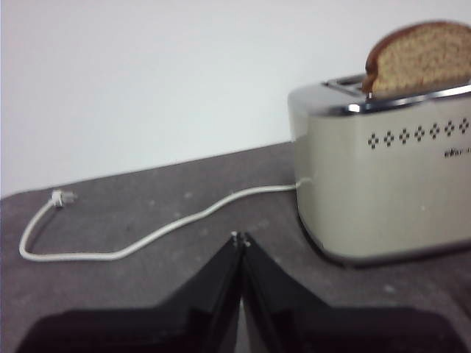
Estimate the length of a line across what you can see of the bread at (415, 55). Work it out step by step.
Actual size ≈ 5.5 cm
Endpoints: (413, 26), (419, 90)
Apparent size = √((419 - 413)² + (90 - 26)²) = 64 px
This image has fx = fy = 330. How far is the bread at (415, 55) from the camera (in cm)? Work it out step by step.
Depth = focal length × actual size / apparent size = 330 × 5.5 / 64 = 28.4 cm
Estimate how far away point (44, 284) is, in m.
0.426
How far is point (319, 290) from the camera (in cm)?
34.0
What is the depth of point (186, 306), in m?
0.080
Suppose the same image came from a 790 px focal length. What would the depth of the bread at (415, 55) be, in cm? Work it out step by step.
Depth = focal length × actual size / apparent size = 790 × 5.5 / 64 = 67.9 cm
